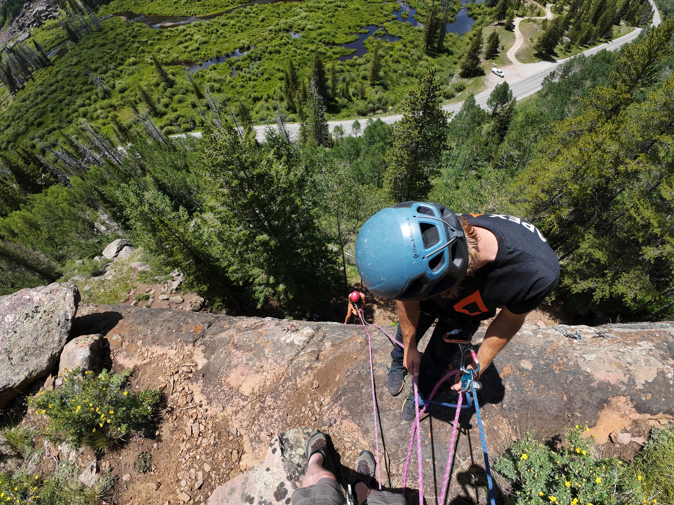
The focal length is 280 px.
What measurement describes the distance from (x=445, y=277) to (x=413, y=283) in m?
0.31

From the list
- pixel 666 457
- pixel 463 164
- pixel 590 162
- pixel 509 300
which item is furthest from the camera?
pixel 463 164

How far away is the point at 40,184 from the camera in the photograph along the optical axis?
64273 millimetres

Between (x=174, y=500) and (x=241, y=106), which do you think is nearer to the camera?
(x=174, y=500)

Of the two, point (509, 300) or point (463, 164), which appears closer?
point (509, 300)

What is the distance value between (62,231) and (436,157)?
42.0m

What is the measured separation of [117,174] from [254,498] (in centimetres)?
5310

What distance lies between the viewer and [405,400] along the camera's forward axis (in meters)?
4.78

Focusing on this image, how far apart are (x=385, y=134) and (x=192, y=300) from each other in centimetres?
3674

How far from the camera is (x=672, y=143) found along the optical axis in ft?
36.4

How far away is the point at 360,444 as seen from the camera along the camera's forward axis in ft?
15.1

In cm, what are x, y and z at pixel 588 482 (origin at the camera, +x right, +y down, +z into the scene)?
(261, 238, 285)

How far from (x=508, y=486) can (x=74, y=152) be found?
97.0 metres

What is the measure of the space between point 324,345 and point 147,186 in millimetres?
33720

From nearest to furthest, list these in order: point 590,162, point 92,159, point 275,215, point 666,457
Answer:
point 666,457 → point 275,215 → point 590,162 → point 92,159

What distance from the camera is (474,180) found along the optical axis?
31598 mm

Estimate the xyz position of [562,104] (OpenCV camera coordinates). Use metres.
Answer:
(33.89, -22.15, 40.88)

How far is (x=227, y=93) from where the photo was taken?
257 feet

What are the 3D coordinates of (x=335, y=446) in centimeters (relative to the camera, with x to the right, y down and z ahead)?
(-1, 320, 467)

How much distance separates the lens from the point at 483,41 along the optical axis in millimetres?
75091

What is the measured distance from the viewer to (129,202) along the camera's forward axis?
1286cm

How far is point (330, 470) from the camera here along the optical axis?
4225 mm

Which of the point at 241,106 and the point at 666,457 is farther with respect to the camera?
the point at 241,106
